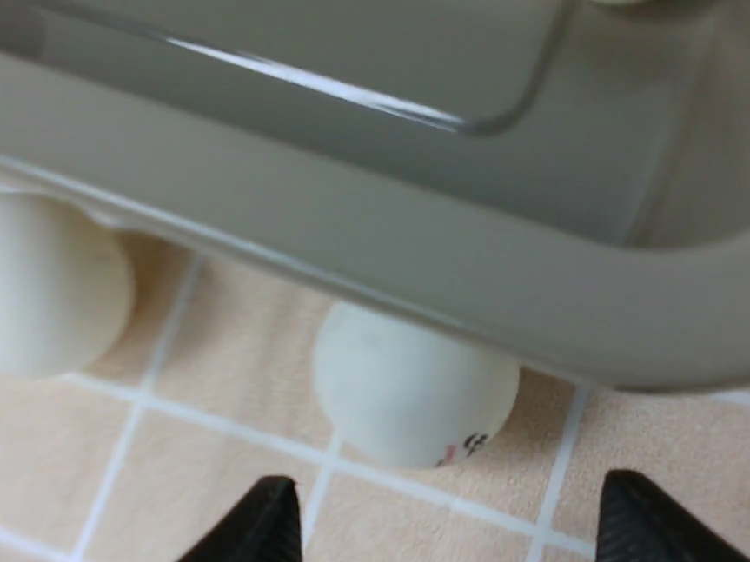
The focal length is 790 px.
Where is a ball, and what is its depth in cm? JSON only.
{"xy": [415, 389], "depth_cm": 14.0}
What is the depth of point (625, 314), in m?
0.078
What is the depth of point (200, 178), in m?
0.089
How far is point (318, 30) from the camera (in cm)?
19.5
